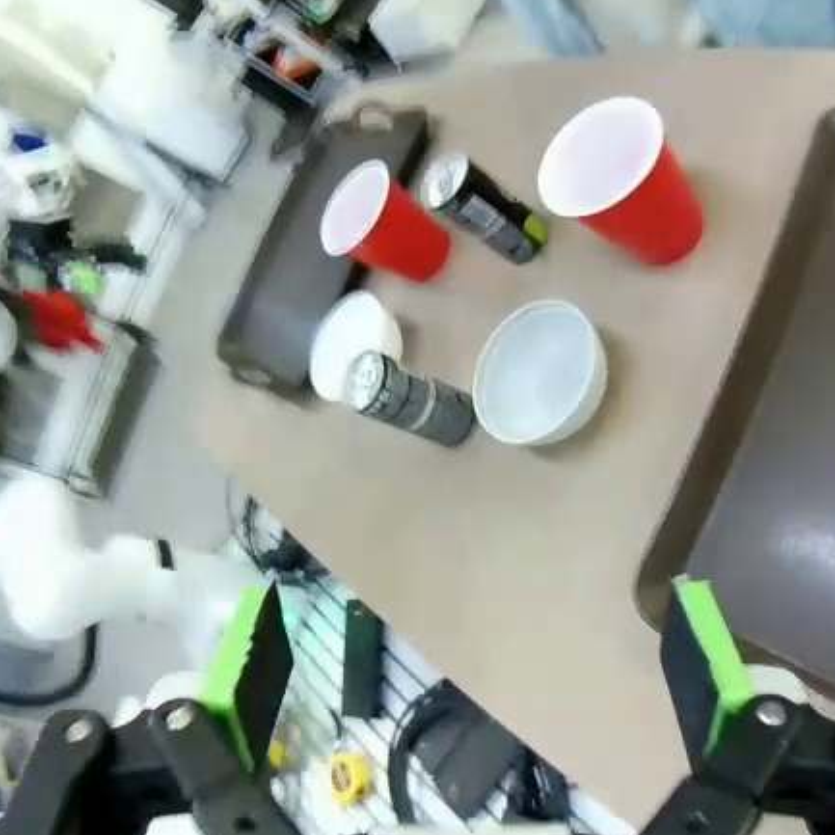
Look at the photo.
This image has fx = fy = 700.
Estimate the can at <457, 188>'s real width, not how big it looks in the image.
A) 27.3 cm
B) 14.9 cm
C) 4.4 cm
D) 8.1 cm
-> C
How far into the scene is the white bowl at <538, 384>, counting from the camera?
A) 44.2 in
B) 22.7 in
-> B
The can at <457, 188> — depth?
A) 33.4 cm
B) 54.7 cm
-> B
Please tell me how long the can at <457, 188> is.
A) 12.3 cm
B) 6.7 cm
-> A
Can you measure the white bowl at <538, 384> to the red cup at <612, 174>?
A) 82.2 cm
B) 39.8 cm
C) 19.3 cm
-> C
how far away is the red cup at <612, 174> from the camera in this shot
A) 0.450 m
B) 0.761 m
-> A
